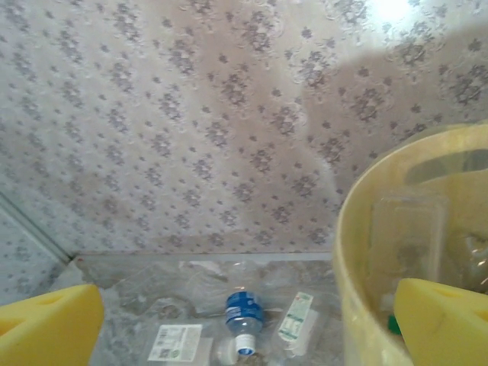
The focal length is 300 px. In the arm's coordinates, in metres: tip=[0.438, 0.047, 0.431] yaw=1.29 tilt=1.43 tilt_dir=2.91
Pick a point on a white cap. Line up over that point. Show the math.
White cap: at (245, 341)
Going straight down, the gripper lands: below the image
Gap right in the image: about -0.126 m
Gap up in the image: about 0.191 m
Image right, in the arm's axes = (cos(yaw), sin(yaw)) = (cos(1.29), sin(1.29)) = (0.277, 0.961)
Image up, in the arm's axes = (-sin(yaw), cos(yaw)) = (-0.961, 0.277)
Move = gap right * image right + gap up * image up = -0.126 * (0.277, 0.961) + 0.191 * (-0.961, 0.277) = (-0.218, -0.068) m
New position = tip + move = (0.438, 0.047) + (-0.218, -0.068) = (0.220, -0.021) m
Length of the move = sqrt((-0.218)^2 + (-0.068)^2) = 0.228 m
Lined up already (within 0.02 m)? 0.228 >= 0.02, so no
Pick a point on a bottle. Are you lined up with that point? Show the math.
Bottle: at (245, 316)
Going straight down, the gripper lands: below the image
Gap right in the image: about -0.120 m
Gap up in the image: about 0.221 m
Image right, in the arm's axes = (cos(yaw), sin(yaw)) = (cos(1.29), sin(1.29)) = (0.277, 0.961)
Image up, in the arm's axes = (-sin(yaw), cos(yaw)) = (-0.961, 0.277)
Move = gap right * image right + gap up * image up = -0.120 * (0.277, 0.961) + 0.221 * (-0.961, 0.277) = (-0.246, -0.054) m
New position = tip + move = (0.438, 0.047) + (-0.246, -0.054) = (0.192, -0.007) m
Length of the move = sqrt((-0.246)^2 + (-0.054)^2) = 0.252 m
Lined up (within 0.02 m)? 0.252 >= 0.02, so no
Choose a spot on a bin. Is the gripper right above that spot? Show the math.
Bin: at (446, 162)
Going straight down, the gripper lands: below the image
Gap right in the image: about 0.173 m
Gap up in the image: about 0.205 m
Image right, in the arm's axes = (cos(yaw), sin(yaw)) = (cos(1.29), sin(1.29)) = (0.277, 0.961)
Image up, in the arm's axes = (-sin(yaw), cos(yaw)) = (-0.961, 0.277)
Move = gap right * image right + gap up * image up = 0.173 * (0.277, 0.961) + 0.205 * (-0.961, 0.277) = (-0.149, 0.223) m
New position = tip + move = (0.438, 0.047) + (-0.149, 0.223) = (0.289, 0.270) m
Length of the move = sqrt((-0.149)^2 + 0.223^2) = 0.268 m
Lined up (within 0.02 m)? 0.268 >= 0.02, so no
